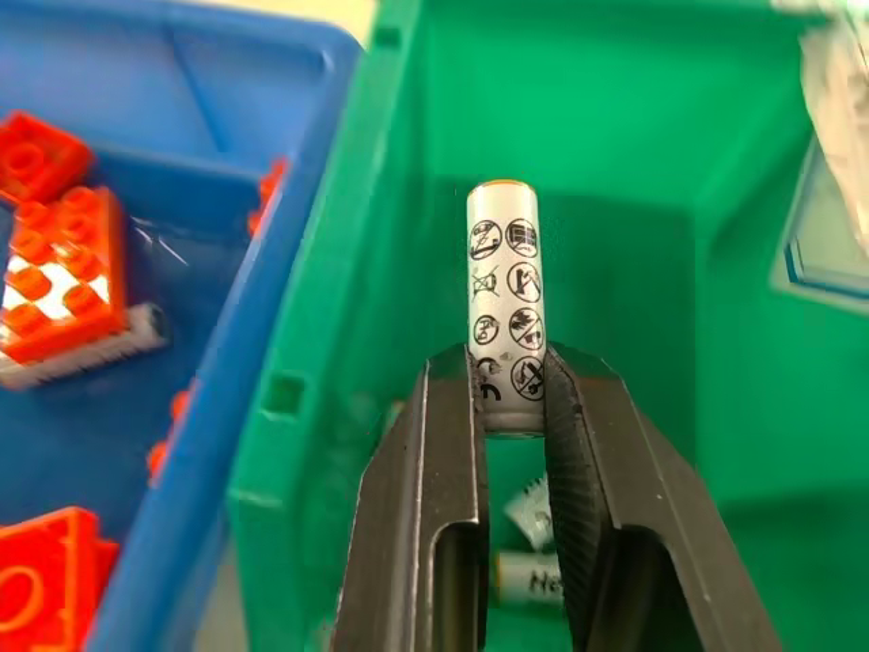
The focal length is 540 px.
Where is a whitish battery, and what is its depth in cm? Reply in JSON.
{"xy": [505, 306], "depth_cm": 9.4}
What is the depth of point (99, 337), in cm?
18.6
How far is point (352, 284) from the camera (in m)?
0.12
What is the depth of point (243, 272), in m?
0.13
